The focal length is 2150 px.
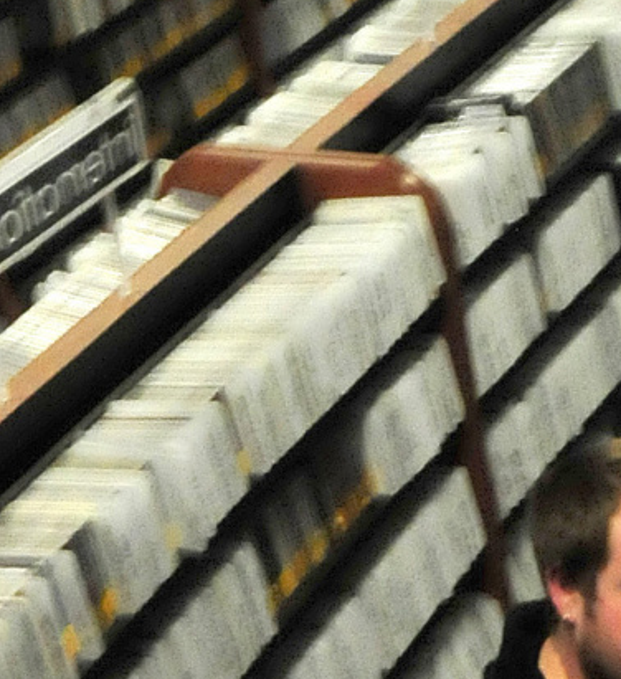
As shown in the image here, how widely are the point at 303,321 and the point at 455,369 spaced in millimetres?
471

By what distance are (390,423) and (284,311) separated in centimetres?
29

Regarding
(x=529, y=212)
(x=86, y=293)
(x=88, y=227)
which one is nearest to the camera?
(x=86, y=293)

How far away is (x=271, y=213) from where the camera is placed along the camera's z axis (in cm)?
320

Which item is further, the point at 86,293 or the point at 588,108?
the point at 588,108

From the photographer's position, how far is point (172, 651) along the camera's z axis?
2.67m

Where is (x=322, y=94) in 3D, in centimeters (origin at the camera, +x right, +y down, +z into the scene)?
(2, -41, 355)

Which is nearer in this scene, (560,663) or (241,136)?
(560,663)

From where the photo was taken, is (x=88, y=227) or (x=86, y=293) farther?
(x=88, y=227)

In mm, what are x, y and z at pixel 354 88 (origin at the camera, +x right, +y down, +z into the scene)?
(73, -416, 3550)

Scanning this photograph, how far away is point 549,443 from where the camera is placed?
11.5 feet

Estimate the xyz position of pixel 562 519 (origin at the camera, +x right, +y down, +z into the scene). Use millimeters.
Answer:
(254, 182, 2170)

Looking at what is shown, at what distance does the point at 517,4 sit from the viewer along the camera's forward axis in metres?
3.90

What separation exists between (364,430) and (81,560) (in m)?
0.68

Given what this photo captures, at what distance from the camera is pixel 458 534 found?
328 cm

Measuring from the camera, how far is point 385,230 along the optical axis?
3098 millimetres

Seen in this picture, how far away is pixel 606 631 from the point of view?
208 cm

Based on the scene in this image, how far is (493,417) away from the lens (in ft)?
11.3

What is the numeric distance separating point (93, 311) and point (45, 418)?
0.63 feet

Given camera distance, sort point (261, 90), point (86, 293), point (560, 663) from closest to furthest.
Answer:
point (560, 663) → point (86, 293) → point (261, 90)

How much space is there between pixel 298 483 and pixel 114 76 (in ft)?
8.84

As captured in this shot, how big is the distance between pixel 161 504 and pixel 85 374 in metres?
0.27

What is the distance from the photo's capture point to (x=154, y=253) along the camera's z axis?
310 cm
